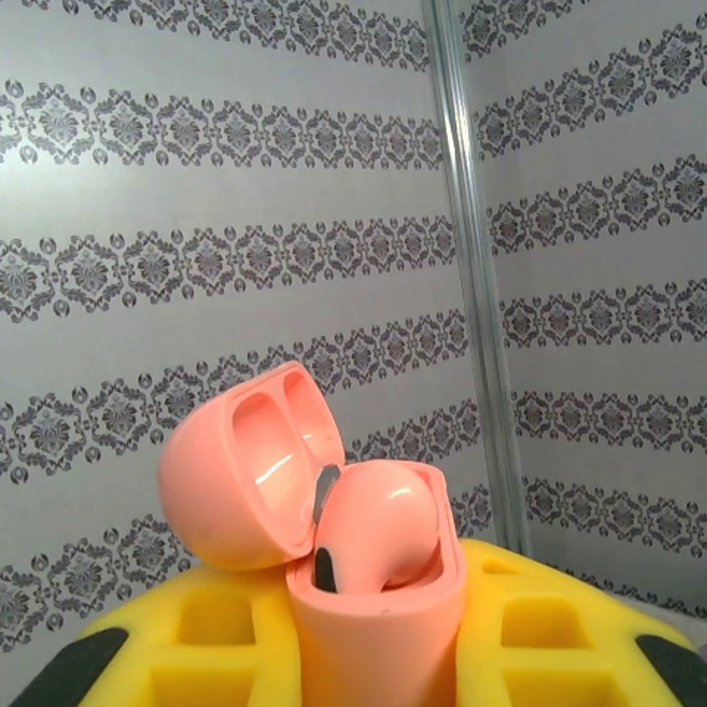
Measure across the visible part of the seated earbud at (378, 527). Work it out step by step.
Real size ≈ 1.5 cm
Endpoints: (317, 527), (438, 527)
Size in pixels = 438 − 317 = 121 px
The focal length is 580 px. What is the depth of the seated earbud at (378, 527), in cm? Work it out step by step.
Depth = focal length × real size / size in pixels = 580 × 1.5 / 121 = 7.2 cm
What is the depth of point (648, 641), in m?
0.060
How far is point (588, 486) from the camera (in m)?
0.795
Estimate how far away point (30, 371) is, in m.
0.496
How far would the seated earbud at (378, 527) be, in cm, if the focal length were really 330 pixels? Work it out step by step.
Depth = focal length × real size / size in pixels = 330 × 1.5 / 121 = 4.1 cm
